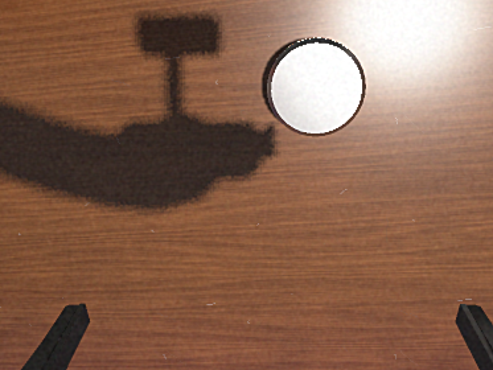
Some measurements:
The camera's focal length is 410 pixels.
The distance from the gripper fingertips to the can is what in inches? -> Close to 10.4 inches.
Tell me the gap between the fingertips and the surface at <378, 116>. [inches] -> About 12.1 inches.
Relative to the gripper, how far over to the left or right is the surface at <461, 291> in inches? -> Should be 8.1 inches right.
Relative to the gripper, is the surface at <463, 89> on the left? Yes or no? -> no
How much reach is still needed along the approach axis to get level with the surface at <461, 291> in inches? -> Roughly 9.8 inches.
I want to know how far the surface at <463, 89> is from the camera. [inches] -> About 14.6 inches from the camera.
